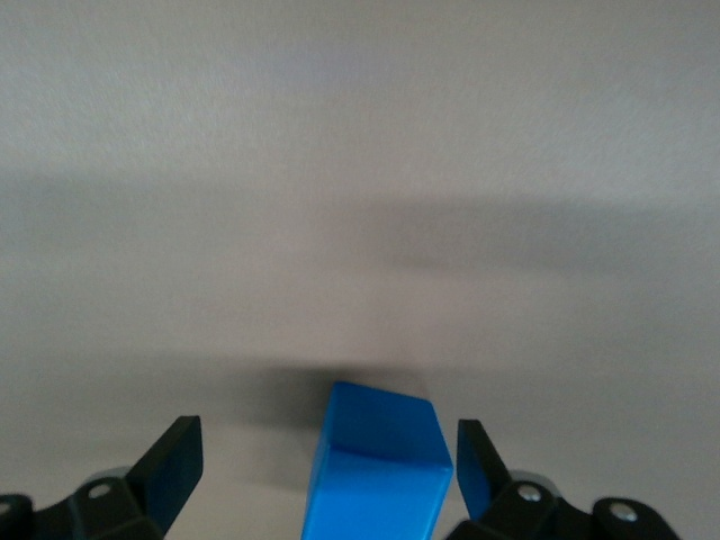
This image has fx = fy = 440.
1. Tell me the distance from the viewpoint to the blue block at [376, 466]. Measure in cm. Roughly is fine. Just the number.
16
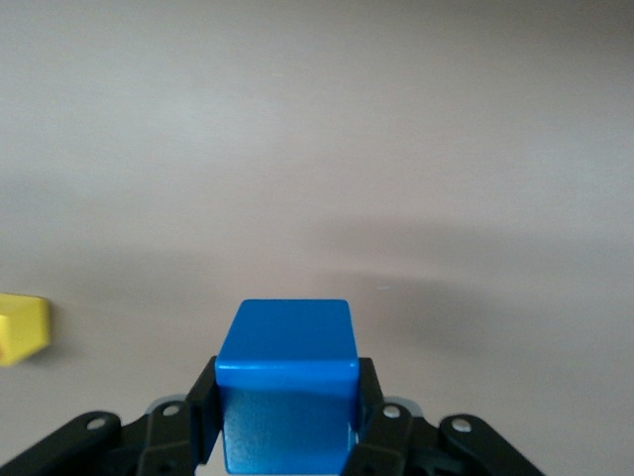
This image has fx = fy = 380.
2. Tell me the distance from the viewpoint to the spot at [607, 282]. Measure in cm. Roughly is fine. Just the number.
35
